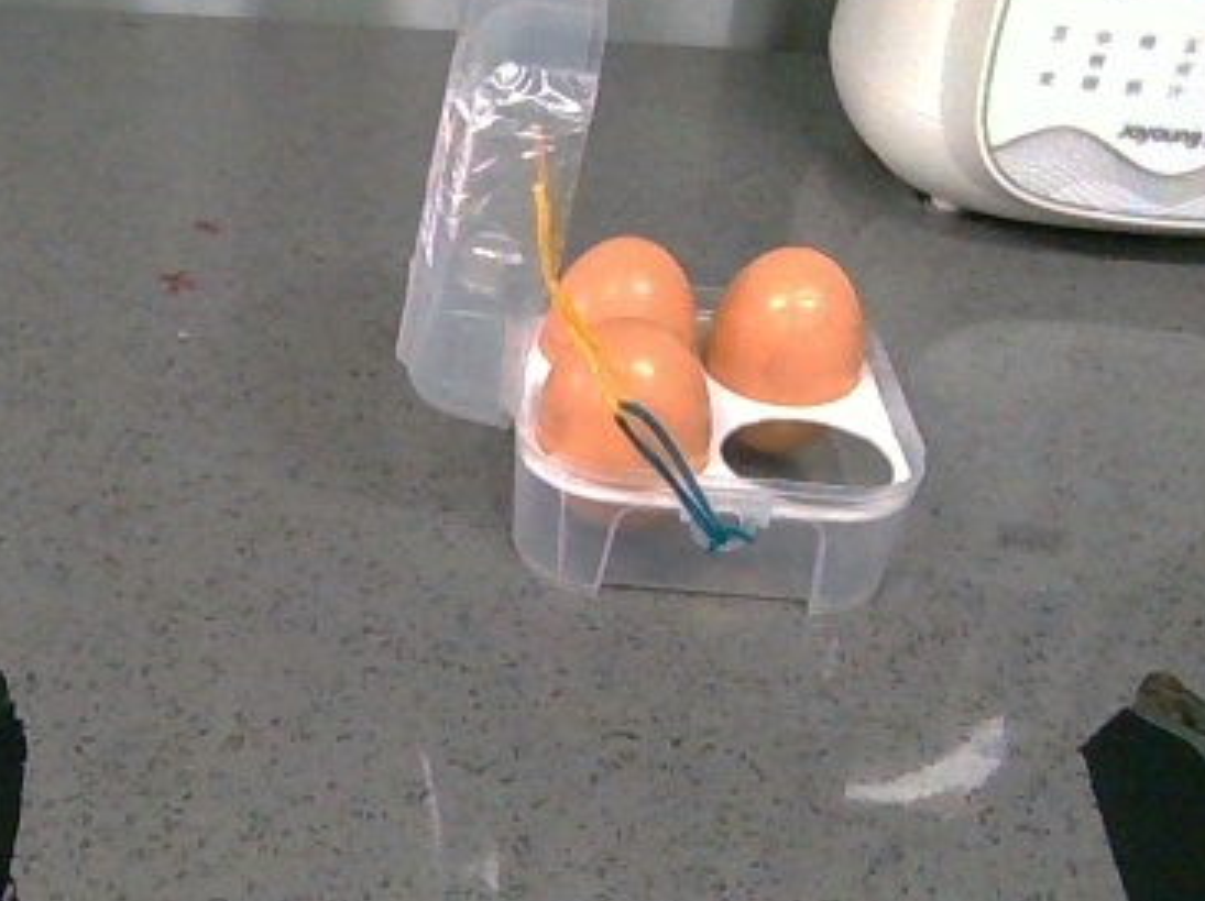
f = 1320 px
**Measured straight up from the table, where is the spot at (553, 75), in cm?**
12.6 cm

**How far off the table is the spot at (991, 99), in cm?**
6.3 cm

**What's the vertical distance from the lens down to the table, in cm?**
20.5 cm

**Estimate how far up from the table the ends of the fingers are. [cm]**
13.3 cm

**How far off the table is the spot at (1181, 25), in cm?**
9.6 cm

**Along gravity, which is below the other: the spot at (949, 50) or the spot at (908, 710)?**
the spot at (908, 710)

